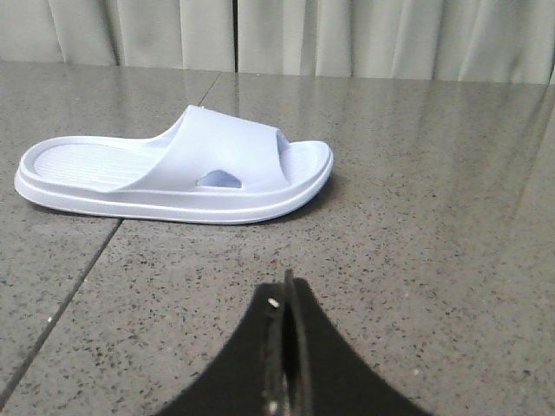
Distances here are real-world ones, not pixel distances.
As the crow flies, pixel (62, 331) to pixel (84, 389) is 39 millimetres.
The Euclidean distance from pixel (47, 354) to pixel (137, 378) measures 46 millimetres.
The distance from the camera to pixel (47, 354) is 198 millimetres.
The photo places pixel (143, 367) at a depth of 194 millimetres.
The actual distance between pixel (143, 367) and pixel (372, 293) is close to 126 millimetres.
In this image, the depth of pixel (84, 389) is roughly 184 millimetres.
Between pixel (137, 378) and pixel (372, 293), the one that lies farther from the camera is pixel (372, 293).
